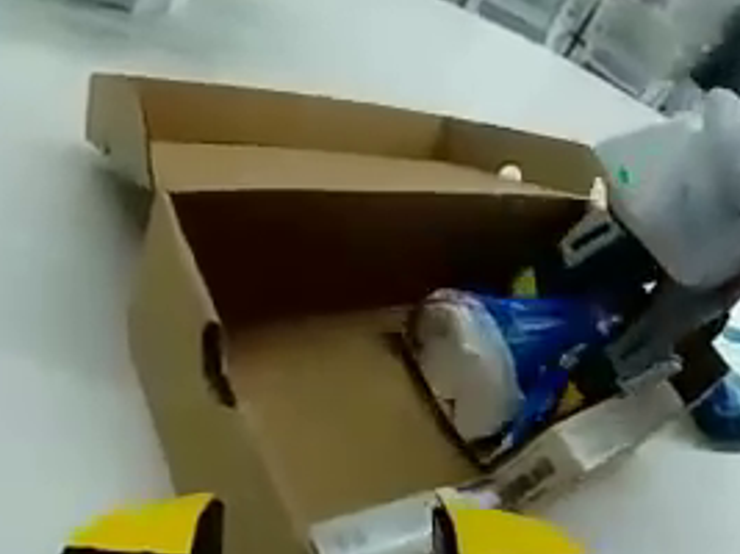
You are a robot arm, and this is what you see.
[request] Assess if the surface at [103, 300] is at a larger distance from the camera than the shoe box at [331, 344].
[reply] no
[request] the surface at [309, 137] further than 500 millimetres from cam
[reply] no
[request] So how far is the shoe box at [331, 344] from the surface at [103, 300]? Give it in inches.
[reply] around 4.7 inches
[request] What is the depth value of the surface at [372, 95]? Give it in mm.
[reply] around 565 millimetres
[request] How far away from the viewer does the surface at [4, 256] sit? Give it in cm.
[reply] around 25.2 centimetres
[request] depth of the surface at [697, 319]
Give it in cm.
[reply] around 25.2 centimetres
